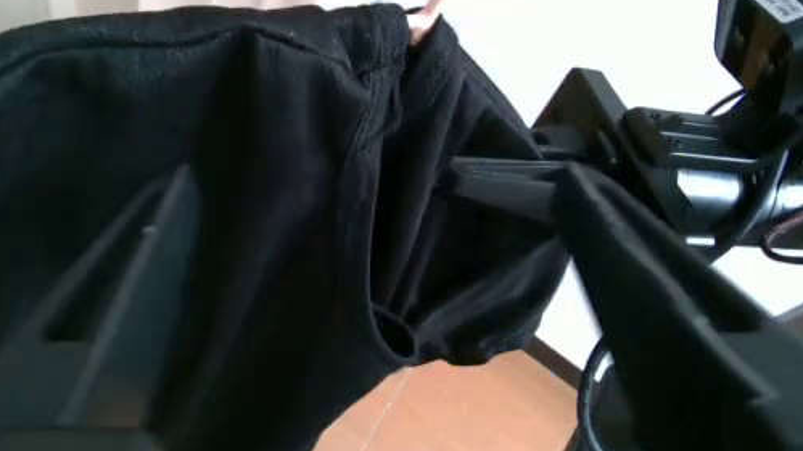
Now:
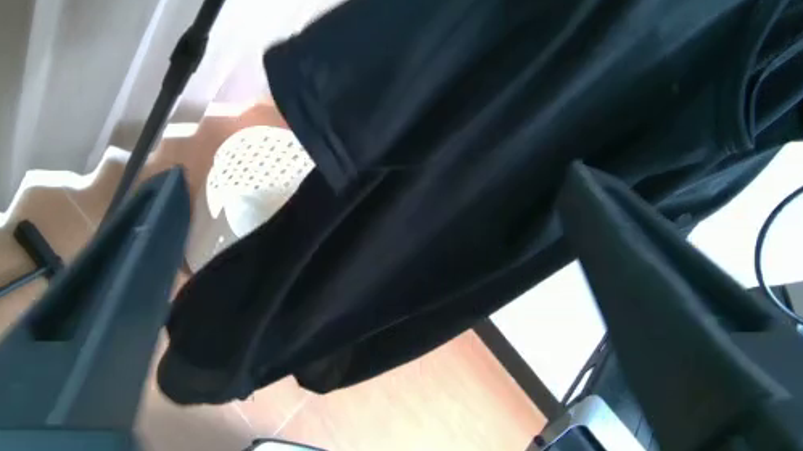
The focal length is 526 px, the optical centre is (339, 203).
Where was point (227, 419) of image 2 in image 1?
out of view
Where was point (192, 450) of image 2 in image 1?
out of view
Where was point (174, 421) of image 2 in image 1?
out of view
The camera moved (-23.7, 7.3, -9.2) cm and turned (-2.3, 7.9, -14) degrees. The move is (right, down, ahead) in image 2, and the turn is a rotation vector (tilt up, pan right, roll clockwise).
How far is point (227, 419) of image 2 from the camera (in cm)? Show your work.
In image 1: out of view, so can't triangulate
Depth ≈ 122.7 cm
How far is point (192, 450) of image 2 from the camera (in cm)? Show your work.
In image 1: out of view, so can't triangulate
Depth ≈ 115.1 cm
